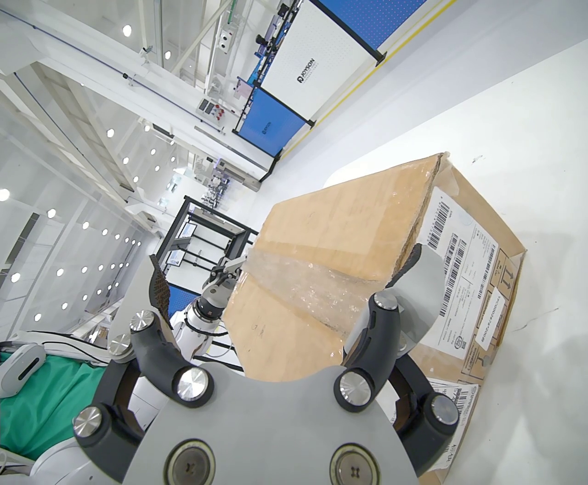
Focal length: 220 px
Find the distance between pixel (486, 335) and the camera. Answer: 7.1 inches.
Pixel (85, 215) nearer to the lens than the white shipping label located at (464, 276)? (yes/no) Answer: No.
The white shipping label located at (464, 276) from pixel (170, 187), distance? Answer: 236.2 inches.
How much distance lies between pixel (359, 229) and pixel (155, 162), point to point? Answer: 250.5 inches.
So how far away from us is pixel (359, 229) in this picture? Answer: 7.0 inches.
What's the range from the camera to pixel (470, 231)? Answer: 6.4 inches.
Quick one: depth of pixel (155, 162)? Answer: 209.1 inches.
